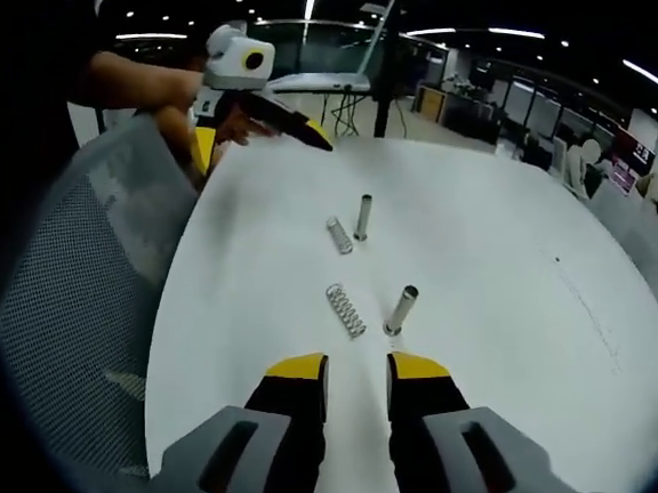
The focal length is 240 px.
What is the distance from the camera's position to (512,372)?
0.161m

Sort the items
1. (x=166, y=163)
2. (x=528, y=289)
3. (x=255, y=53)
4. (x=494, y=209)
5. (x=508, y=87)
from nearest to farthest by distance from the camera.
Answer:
1. (x=255, y=53)
2. (x=528, y=289)
3. (x=166, y=163)
4. (x=494, y=209)
5. (x=508, y=87)

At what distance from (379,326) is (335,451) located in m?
0.117

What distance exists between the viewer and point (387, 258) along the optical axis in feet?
0.895

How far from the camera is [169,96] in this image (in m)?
0.218

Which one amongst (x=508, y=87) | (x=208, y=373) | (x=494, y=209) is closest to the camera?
(x=208, y=373)

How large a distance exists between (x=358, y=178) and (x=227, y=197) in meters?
0.223

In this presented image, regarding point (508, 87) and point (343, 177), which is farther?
point (508, 87)

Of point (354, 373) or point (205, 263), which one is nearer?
point (354, 373)

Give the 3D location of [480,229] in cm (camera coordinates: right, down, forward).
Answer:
(24.0, -2.8, 33.2)

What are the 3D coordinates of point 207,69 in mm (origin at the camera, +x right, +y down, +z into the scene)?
(-142, -199, 192)

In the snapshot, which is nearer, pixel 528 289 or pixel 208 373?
pixel 208 373

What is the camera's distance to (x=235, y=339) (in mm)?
188

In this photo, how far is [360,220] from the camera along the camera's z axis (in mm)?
274

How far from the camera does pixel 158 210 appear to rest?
0.856ft

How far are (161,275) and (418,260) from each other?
0.313m

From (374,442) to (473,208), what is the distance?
401 millimetres

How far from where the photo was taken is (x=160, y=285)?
0.236 metres

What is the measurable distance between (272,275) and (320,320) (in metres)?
0.071

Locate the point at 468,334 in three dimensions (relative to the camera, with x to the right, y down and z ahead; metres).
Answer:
(0.136, 0.088, 0.198)

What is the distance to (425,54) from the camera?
3.925m

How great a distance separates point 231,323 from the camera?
0.653ft

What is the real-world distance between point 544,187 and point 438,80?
17.910 ft
